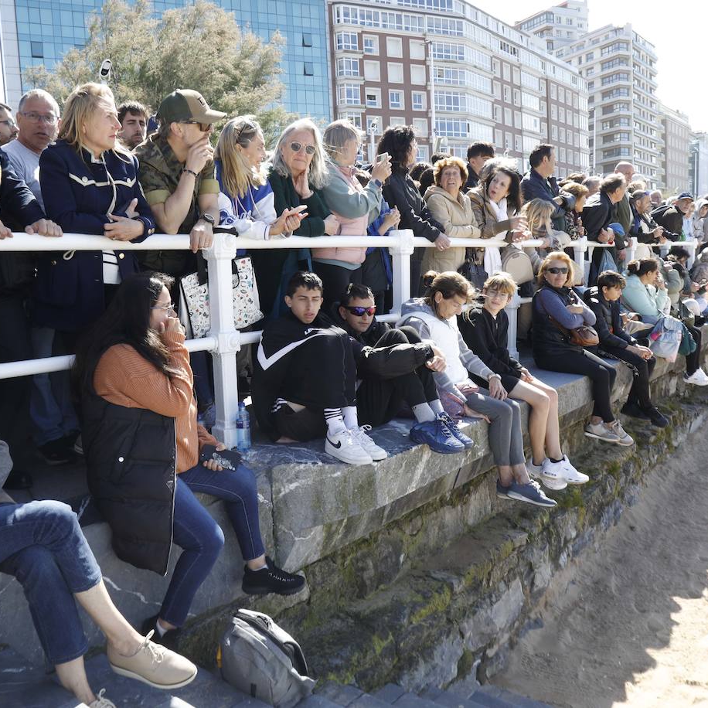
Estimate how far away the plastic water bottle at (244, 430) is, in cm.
341.2
